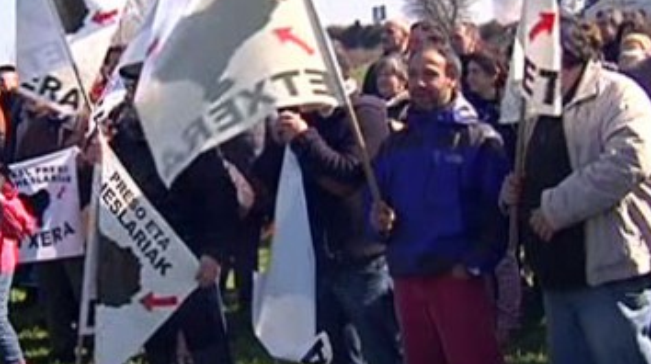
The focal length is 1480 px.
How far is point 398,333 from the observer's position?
6830 millimetres

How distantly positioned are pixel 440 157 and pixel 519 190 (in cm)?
37

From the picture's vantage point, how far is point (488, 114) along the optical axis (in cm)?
812

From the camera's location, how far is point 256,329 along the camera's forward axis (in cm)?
667

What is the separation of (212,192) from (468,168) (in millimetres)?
1429

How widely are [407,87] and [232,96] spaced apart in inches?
55.0

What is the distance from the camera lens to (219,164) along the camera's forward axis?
22.9 feet

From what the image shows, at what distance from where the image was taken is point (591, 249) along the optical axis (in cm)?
586

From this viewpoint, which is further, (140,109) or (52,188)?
(52,188)

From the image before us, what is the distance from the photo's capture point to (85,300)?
743 centimetres

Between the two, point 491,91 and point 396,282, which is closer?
point 396,282

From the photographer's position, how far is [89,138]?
25.4 ft

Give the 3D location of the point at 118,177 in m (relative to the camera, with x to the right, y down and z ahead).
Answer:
(-1.00, -0.02, 7.12)

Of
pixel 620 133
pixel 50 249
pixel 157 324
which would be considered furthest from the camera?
pixel 50 249

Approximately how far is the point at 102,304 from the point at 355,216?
4.53ft

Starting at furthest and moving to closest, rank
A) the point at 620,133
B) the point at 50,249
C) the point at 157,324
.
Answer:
1. the point at 50,249
2. the point at 157,324
3. the point at 620,133

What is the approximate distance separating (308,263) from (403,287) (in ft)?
1.64

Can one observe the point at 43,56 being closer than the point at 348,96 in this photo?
No

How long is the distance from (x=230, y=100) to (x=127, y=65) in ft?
5.86

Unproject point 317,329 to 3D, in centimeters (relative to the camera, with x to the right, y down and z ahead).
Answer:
(-4, 69, 685)

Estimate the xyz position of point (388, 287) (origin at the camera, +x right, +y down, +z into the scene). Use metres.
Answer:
(0.29, 0.49, 6.83)

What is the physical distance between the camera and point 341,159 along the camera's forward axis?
21.5 feet

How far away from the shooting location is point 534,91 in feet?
18.9
